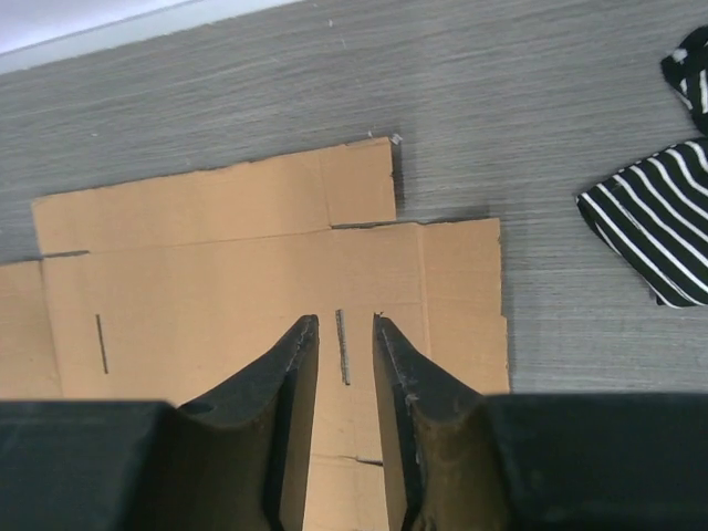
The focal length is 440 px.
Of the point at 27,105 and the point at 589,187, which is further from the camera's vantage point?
the point at 27,105

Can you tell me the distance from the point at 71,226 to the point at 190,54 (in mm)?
206

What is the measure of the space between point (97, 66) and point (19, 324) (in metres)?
0.285

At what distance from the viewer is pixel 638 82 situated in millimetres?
250

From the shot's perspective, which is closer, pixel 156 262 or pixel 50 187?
pixel 156 262

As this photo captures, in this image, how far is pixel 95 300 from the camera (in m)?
0.420

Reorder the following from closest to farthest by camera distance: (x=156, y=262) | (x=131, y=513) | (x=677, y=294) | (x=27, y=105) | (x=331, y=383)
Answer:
1. (x=131, y=513)
2. (x=677, y=294)
3. (x=331, y=383)
4. (x=156, y=262)
5. (x=27, y=105)

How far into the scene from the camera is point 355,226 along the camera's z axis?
32.0cm

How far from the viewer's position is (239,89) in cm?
34.0

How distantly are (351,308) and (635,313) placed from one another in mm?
186

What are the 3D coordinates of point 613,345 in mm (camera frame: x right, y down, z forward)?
(167, 47, 270)

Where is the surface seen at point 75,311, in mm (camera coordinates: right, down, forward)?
(-273, 41, 431)

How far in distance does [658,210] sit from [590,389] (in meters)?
0.118

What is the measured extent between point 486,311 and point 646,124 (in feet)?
0.478

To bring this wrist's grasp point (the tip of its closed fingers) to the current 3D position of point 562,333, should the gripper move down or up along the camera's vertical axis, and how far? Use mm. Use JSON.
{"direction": "down", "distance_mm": 23}

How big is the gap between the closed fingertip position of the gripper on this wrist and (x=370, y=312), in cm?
17.6

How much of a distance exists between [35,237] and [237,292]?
24.5 centimetres

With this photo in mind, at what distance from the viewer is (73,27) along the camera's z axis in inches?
15.04

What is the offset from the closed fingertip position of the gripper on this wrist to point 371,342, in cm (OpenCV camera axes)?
(1.9, 3.6, 17.7)

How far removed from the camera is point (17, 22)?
1.246 ft

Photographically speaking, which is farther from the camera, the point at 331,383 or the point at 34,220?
the point at 34,220

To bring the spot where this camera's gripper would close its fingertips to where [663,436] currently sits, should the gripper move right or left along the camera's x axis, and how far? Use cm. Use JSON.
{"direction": "right", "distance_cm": 2.6}

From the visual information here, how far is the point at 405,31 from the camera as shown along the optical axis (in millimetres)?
291

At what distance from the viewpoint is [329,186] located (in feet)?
1.060

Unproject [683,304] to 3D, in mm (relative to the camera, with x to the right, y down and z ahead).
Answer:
(186, 19, 239)

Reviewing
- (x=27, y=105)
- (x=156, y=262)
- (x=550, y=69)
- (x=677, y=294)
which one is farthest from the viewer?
(x=27, y=105)

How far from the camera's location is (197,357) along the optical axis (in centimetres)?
38.4
